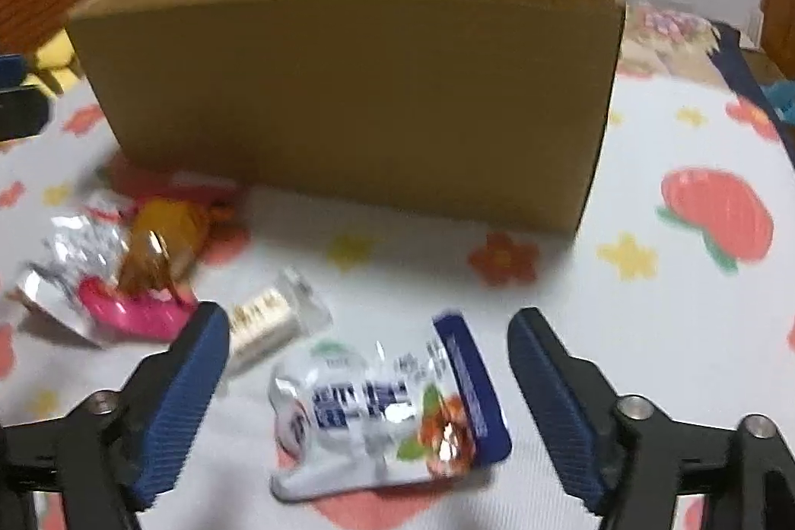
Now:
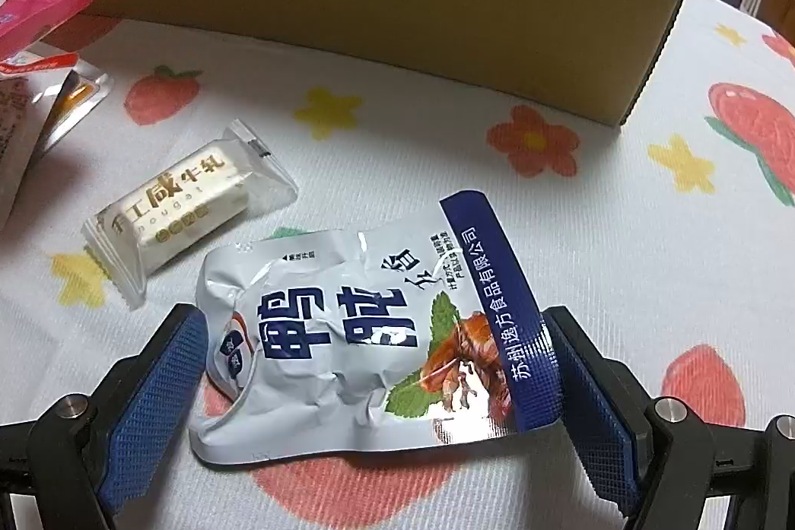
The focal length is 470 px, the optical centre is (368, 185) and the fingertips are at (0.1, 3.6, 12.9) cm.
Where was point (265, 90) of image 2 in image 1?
[299, 237]
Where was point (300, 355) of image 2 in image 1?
[341, 426]
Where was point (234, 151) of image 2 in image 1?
[285, 290]
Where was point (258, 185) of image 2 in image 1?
[303, 313]
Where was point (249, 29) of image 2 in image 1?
[280, 181]
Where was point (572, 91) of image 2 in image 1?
[530, 215]
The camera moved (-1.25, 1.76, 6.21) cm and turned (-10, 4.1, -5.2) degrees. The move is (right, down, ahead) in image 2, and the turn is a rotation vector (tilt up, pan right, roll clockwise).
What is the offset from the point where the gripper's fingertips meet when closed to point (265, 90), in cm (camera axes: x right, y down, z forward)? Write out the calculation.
In image 1: (299, 237)
Lens distortion: small
Corrected for the turn = (299, 237) rotated by (10, -4.1, 5.2) degrees = (264, 147)
Shift in y = 147 - 90 = 57 px
Pixels from centre = 147 - 185 = -38 px
Depth = (focal length * move down - pixels from centre * move ahead) / shift = (470 * 1.76 - (-38) * 6.21) / 57 = (827.2 - (-235.98)) / 57 = 1063.18 / 57 = 18.7 cm
Right of the camera: about -4.2 cm
Down from the camera: about -3.9 cm
From the fingertips = (right, down, depth) - fingertips = (-4.2, -3.9, 18.7) - (0.1, 3.6, 12.9) = (-4.3, -7.5, 5.8) cm
If I closed now, would that point be between the fingertips? no
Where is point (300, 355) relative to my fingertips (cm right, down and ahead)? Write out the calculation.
In image 1: (341, 426)
Lens distortion: too large to triangulate
Depth by eye: about 9.6 cm
Right of the camera: about -1.5 cm
Down from the camera: about 3.7 cm
From the fingertips = (right, down, depth) - fingertips = (-1.5, 3.7, 9.6) - (0.1, 3.6, 12.9) = (-1.6, 0.1, -3.3) cm
If I closed now, would that point be between the fingertips? maybe
